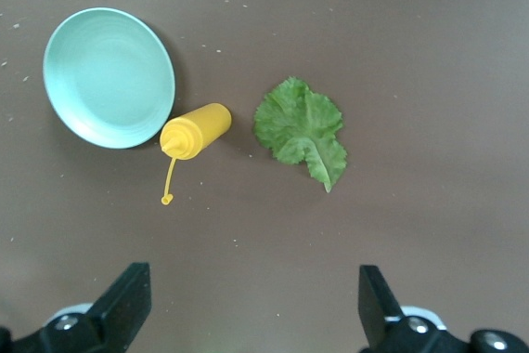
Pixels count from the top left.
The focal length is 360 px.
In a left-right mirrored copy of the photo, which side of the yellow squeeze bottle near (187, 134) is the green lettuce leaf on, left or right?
left
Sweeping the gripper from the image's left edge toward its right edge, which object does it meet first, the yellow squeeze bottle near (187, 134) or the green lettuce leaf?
the yellow squeeze bottle
